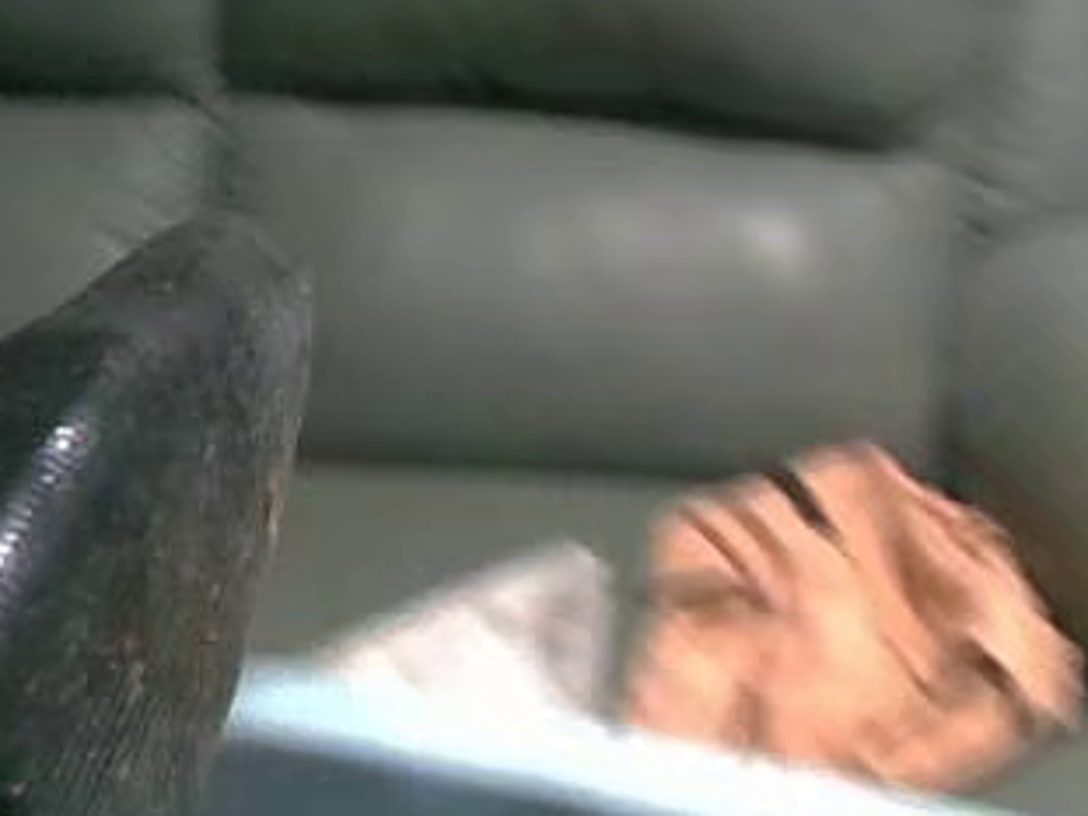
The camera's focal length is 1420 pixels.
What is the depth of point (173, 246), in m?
0.094
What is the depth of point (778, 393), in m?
0.905
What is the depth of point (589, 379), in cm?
89.7
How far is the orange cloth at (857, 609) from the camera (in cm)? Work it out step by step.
Real size ≈ 23.2 cm
Edges: (651, 564), (1078, 659)
Apparent size = sqrt((1078 - 651)^2 + (659 - 564)^2) = 437 px
Distance = focal length * real size / apparent size = 1420 * 23.2 / 437 = 75.4 cm
